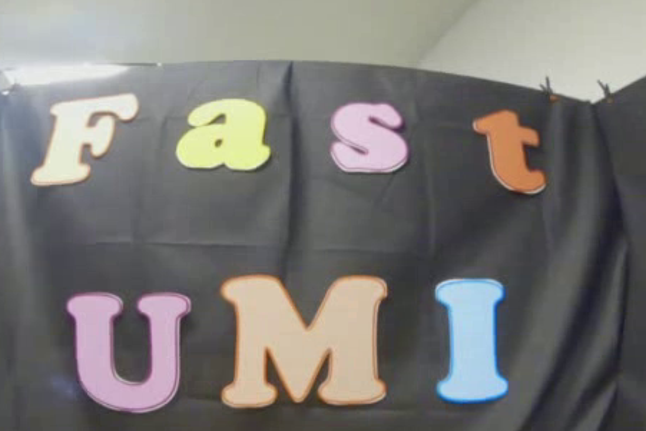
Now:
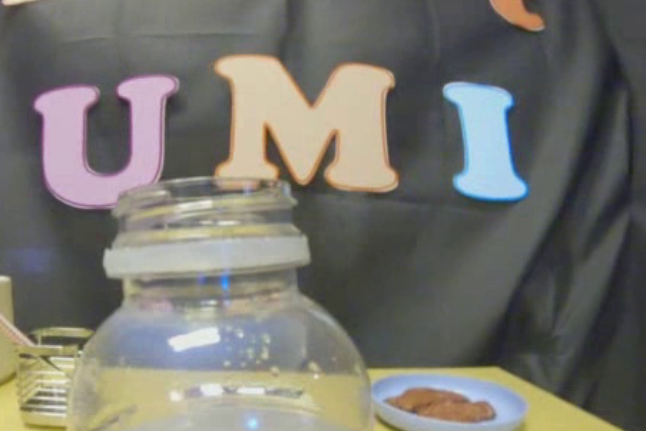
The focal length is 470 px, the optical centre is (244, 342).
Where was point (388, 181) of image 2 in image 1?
[376, 392]
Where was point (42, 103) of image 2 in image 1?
[73, 306]
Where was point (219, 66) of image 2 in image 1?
[225, 289]
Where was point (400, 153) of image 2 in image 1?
[388, 363]
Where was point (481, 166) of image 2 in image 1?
[465, 369]
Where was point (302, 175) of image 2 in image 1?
[298, 394]
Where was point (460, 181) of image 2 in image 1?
[444, 386]
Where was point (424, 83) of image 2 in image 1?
[418, 283]
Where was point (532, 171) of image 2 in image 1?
[515, 364]
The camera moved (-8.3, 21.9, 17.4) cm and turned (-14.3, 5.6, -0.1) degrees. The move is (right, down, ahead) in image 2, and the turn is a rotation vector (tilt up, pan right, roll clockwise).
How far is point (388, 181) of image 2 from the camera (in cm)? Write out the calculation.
Match in image 1: (376, 392)
Lens distortion: too large to triangulate
Depth by eye ~ 78.0 cm
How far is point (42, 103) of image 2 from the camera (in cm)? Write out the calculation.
Match in image 1: (73, 306)
Lens distortion: too large to triangulate
Depth by eye ~ 79.8 cm
